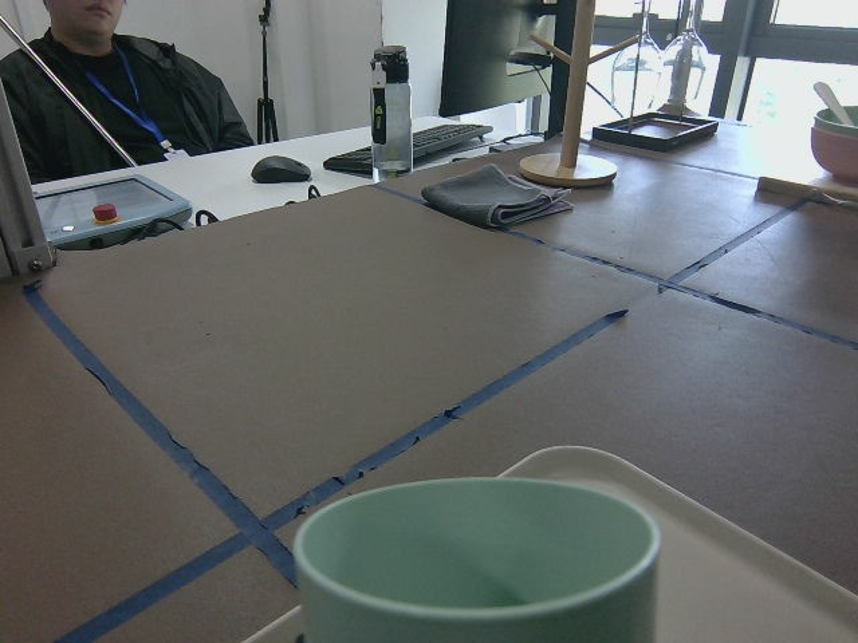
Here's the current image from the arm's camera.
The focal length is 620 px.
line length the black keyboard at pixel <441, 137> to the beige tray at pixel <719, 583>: 1.22 m
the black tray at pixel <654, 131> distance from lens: 1.02 m
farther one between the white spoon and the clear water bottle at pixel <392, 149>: the clear water bottle
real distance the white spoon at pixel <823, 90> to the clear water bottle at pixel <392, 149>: 0.62 m
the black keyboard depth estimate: 1.36 m
